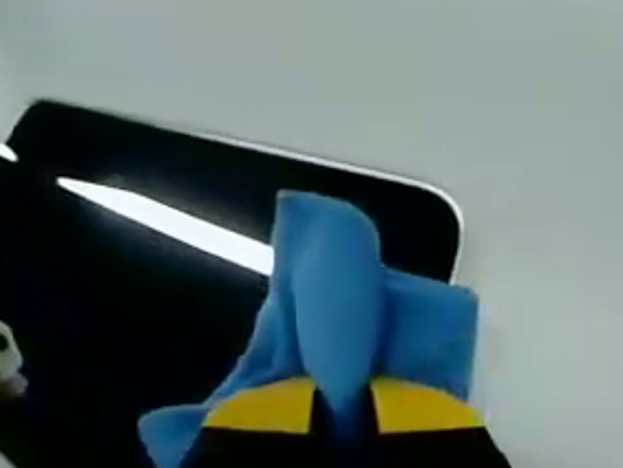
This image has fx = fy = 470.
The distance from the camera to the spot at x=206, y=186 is 17 centimeters.
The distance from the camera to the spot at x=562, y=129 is 15 centimeters.
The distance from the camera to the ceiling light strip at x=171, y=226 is 17 centimeters.
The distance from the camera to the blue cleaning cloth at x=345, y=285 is 11 centimeters.
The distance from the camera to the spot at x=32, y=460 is 14 centimeters.
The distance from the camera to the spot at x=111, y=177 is 18 centimeters.
